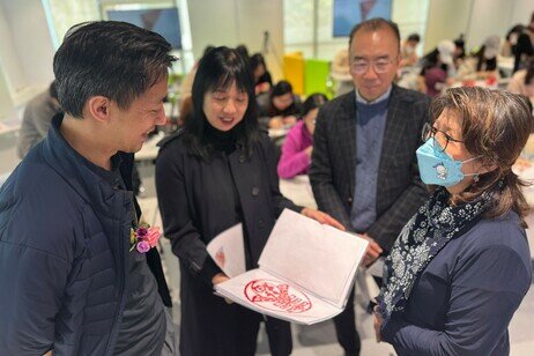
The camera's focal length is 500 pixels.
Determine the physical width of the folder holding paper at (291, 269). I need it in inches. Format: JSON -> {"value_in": 13.5}
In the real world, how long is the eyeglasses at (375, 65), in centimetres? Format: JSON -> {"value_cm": 13.9}
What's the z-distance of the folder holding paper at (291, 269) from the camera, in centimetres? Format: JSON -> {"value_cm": 159.1}
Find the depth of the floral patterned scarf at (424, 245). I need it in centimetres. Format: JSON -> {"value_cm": 132.1}
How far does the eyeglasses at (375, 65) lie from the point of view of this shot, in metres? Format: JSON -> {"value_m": 1.721}
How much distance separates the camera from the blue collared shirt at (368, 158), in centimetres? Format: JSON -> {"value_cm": 181.2}
